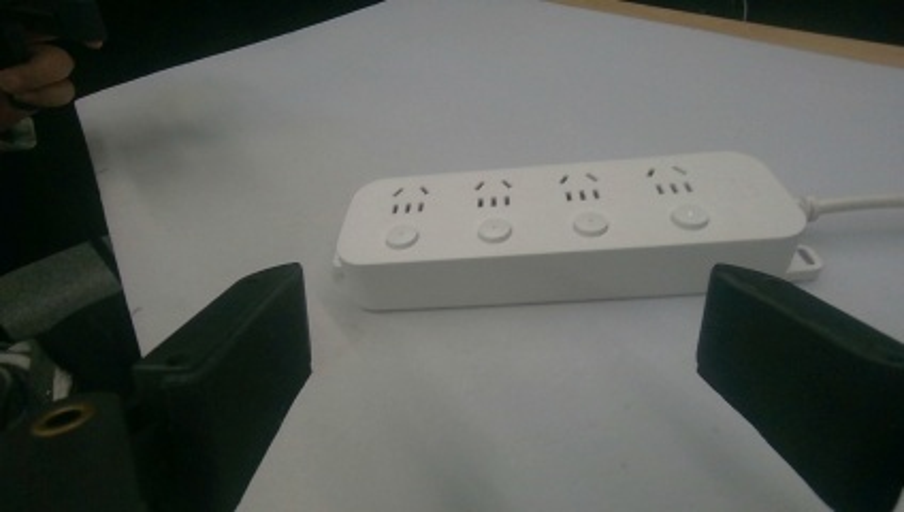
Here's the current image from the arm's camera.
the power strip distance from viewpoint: 20 cm.
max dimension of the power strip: 20 cm.
